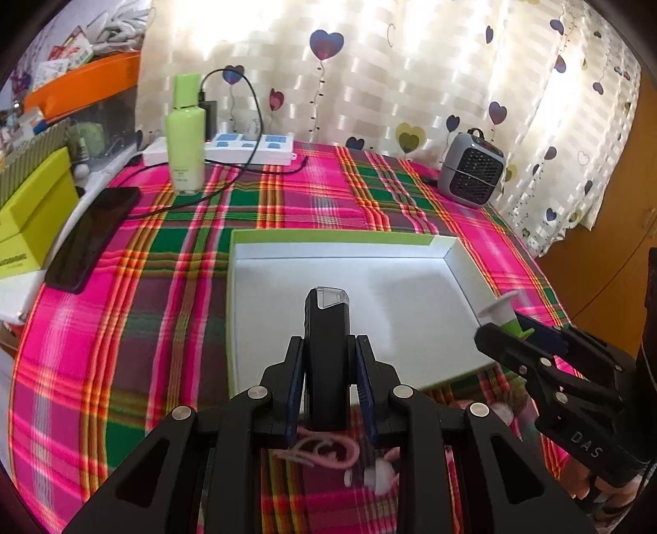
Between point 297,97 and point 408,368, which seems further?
point 297,97

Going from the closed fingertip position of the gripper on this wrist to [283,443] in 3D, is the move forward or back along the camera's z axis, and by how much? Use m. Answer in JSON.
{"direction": "back", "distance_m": 0.066}

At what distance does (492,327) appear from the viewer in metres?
0.123

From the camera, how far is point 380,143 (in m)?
0.504

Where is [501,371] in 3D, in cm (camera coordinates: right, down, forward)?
(17.4, 9.3, 19.9)

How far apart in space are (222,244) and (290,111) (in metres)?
0.352

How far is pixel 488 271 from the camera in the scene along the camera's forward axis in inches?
11.74

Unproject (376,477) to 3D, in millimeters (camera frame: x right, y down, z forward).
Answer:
(28, 115, 112)

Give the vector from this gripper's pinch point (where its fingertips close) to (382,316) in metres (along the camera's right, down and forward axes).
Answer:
(0.047, -0.002, 0.084)

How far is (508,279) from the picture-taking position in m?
0.299

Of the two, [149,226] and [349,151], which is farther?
[349,151]

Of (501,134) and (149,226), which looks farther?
(501,134)

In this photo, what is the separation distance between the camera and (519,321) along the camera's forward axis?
13.3 cm

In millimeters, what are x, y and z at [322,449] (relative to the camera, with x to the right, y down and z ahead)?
(-4, 101, 126)

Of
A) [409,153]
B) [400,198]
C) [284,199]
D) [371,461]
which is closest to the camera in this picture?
[371,461]

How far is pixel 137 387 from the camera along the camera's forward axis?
13.0 cm

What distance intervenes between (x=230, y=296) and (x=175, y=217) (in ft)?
0.508

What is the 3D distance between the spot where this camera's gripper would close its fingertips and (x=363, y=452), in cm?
8.5

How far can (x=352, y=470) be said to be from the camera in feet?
0.430

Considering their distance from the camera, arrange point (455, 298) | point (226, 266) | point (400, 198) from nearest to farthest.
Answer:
point (226, 266) → point (455, 298) → point (400, 198)

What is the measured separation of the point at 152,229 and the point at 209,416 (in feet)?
0.782

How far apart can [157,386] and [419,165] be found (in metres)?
0.588

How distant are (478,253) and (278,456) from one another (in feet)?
1.138

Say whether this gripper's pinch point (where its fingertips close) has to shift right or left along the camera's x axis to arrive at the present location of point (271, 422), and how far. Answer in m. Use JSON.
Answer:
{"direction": "left", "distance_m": 0.017}

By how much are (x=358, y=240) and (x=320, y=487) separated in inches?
8.12

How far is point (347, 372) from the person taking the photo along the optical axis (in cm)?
10.6

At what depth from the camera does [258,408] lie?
71mm
